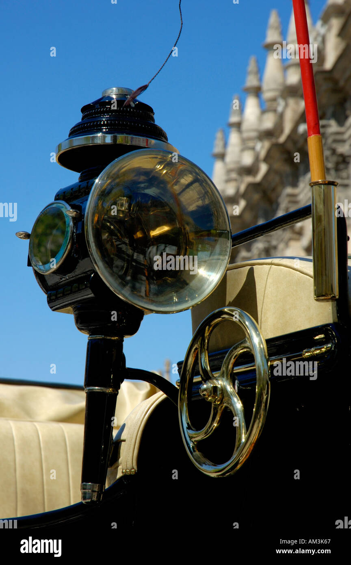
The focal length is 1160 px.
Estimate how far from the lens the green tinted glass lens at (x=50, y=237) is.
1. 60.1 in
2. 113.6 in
1

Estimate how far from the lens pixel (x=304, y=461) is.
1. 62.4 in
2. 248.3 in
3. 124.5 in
1

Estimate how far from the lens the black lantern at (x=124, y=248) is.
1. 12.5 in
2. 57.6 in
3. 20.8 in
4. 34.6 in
2

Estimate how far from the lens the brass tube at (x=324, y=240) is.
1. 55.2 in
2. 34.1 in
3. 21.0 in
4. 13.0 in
1

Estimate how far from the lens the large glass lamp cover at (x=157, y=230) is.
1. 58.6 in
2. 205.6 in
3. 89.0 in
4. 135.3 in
1

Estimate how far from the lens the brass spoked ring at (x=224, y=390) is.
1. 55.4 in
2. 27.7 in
1

